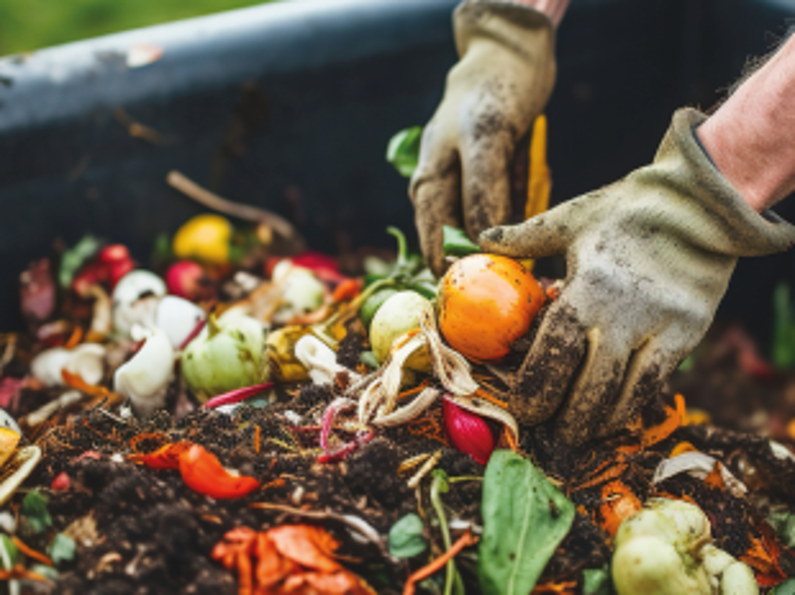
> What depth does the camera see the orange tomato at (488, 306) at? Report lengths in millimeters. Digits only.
578
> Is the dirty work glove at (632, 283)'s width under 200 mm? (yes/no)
Yes.
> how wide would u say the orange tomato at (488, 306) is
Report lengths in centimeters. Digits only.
5.8
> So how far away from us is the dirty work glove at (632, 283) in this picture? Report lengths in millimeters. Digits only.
577
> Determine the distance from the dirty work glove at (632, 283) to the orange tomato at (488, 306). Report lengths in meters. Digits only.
0.080
